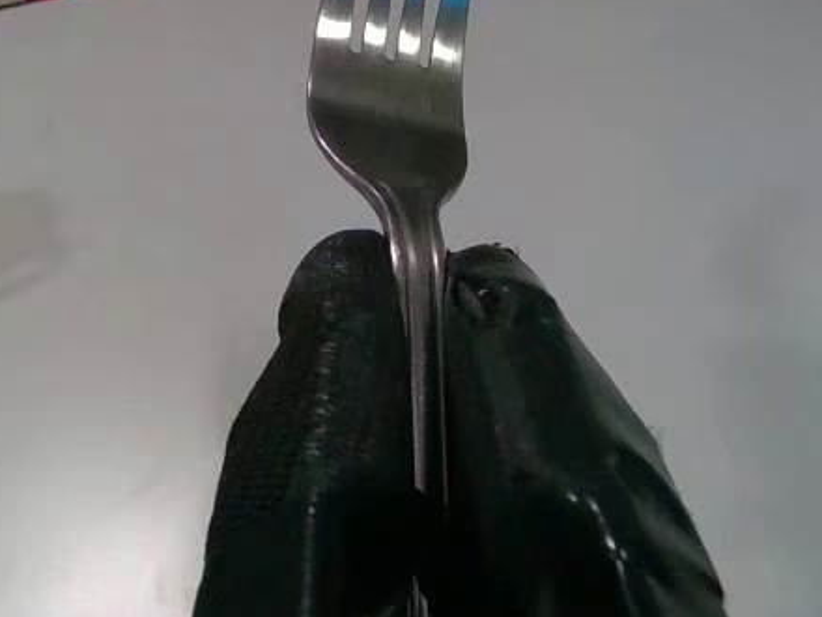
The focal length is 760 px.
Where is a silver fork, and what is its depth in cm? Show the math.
Location: (385, 96)
Opposite edges: (323, 152), (465, 161)
Span in pixels = sqrt((465 - 323)^2 + (161 - 152)^2) = 142 px
Real span ≈ 2.2 cm
Distance from the camera = focal length * real span / span in pixels = 760 * 2.2 / 142 = 11.8 cm
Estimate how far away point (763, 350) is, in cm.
25.3
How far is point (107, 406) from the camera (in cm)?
27.1
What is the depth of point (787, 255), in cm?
28.7
